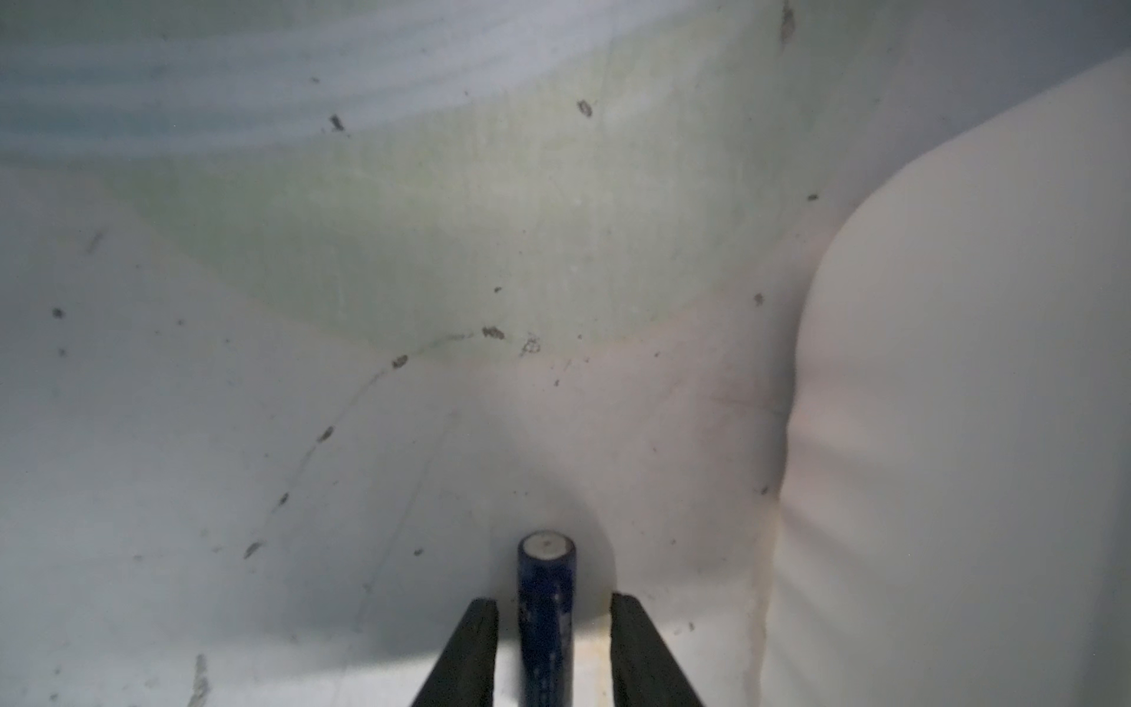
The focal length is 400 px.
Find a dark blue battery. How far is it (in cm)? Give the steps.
Position in the image: (548, 553)
Edges: (518, 618), (571, 618)
Size in pixels = 571 - 518 = 53 px
Real size ≈ 1.2 cm
Depth = focal length · real size / size in pixels = 400 · 1.2 / 53 = 9.1 cm
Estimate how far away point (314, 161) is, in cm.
7.8
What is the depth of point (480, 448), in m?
0.09
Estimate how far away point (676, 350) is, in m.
0.09
